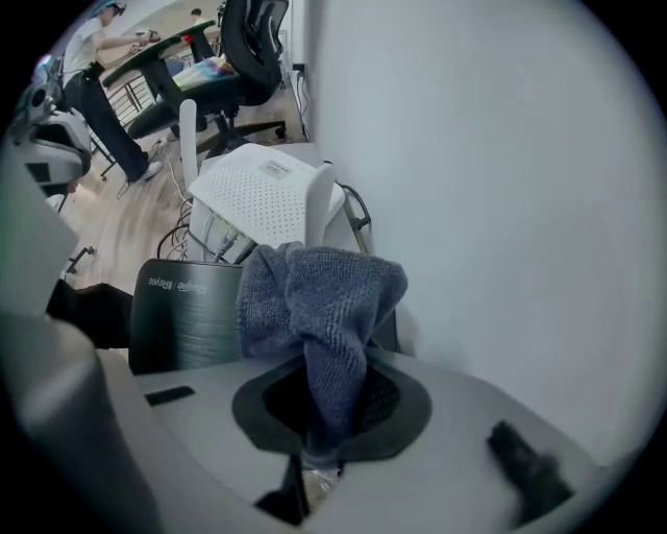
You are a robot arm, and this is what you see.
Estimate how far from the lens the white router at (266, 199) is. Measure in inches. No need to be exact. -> approximately 6 inches
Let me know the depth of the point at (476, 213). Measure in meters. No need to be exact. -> approximately 0.09 meters
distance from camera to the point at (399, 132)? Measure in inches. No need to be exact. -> approximately 5 inches
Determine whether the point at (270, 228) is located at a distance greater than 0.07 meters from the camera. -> yes
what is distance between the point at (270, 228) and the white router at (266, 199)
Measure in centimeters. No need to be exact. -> approximately 4 centimeters
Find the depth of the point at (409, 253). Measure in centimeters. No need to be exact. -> approximately 18 centimeters
